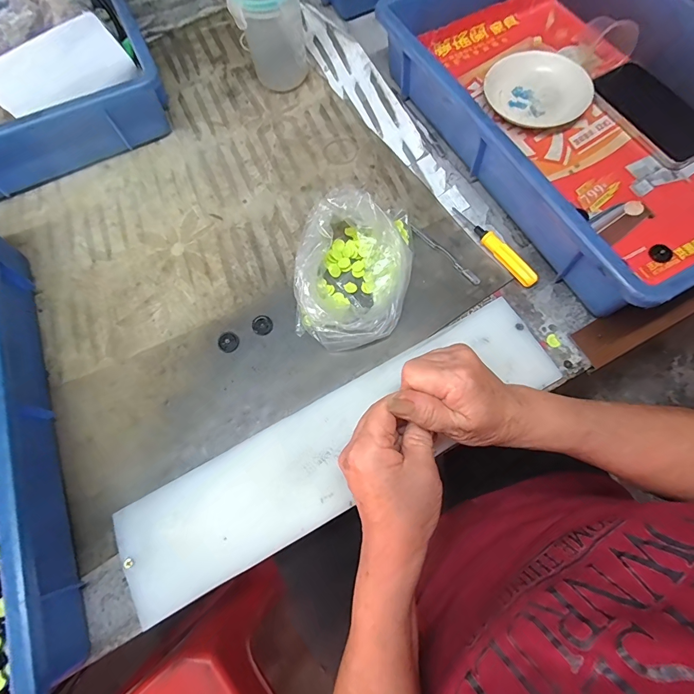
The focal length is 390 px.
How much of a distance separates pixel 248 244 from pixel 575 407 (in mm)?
348

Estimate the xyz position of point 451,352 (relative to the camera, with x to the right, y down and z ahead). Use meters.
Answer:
(0.077, 0.004, 0.284)

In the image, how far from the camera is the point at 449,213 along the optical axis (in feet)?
1.370

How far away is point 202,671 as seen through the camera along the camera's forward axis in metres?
0.427

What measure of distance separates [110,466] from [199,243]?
0.788 ft

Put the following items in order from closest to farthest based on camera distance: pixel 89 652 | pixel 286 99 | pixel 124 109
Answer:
pixel 89 652
pixel 124 109
pixel 286 99

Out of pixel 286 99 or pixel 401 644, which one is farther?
pixel 286 99

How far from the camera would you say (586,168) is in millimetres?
421

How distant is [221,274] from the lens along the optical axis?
1.350 feet

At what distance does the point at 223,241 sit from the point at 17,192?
25.3 cm

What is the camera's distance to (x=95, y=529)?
32.6cm

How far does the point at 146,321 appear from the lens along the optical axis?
1.302 ft

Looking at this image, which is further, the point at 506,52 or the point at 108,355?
the point at 506,52

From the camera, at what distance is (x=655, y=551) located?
0.716ft

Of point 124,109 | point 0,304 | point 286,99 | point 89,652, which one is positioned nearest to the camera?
point 89,652

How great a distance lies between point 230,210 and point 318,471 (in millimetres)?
303

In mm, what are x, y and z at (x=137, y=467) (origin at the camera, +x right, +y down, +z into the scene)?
(-186, 107, 342)

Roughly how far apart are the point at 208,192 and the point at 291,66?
19.4 cm

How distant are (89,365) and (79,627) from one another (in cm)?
22.1

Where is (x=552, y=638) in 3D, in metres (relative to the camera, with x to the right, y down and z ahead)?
(0.113, 0.160, 0.211)

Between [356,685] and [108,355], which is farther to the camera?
[108,355]

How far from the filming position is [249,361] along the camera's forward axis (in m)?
0.376

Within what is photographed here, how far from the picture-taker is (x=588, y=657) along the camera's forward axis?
195 millimetres
